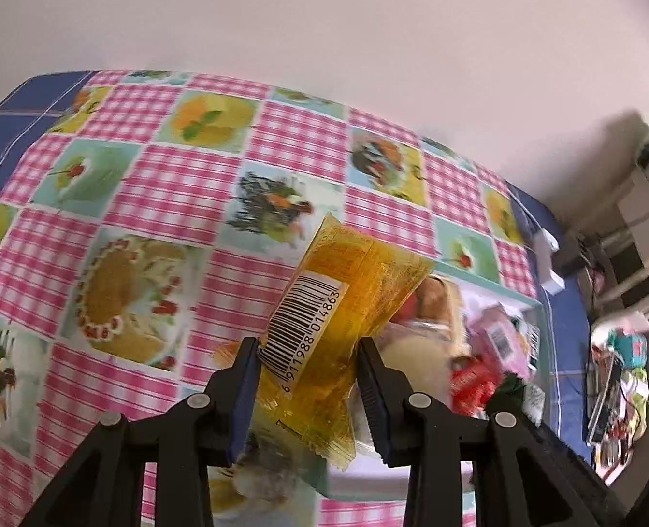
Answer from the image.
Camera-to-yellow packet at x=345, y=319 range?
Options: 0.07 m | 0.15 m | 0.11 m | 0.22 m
0.11 m
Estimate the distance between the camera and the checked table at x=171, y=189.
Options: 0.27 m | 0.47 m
0.27 m
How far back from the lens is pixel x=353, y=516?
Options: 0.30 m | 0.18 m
0.18 m
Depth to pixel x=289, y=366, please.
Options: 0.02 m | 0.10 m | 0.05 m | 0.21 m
0.10 m
